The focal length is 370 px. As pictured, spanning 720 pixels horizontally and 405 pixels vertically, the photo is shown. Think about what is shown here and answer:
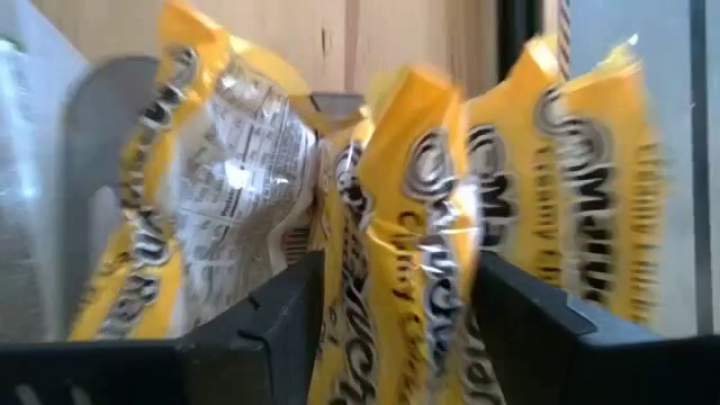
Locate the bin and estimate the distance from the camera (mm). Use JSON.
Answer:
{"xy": [107, 169], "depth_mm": 180}

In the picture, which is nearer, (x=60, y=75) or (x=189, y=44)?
(x=189, y=44)

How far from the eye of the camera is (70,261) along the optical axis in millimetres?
175

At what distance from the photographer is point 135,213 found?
0.347 feet

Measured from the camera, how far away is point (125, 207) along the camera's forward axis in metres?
0.106

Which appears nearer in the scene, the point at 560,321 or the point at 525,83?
the point at 560,321

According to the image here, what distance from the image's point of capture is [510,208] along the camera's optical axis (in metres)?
0.109

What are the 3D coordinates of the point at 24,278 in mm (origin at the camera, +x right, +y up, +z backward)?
(-163, -36, -172)

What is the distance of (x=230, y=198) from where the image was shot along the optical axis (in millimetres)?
116

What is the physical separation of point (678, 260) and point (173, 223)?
5.327 feet

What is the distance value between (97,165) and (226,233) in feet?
0.360

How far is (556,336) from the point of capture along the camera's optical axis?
6.5 centimetres

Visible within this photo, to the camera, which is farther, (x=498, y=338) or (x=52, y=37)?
(x=52, y=37)

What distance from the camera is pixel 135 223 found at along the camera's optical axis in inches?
4.15

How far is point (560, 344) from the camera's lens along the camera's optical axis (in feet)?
0.209

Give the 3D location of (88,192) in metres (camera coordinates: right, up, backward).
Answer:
(-0.137, 0.005, -0.178)

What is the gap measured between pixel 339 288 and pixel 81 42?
7.39 inches

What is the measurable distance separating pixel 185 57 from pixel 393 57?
137 mm
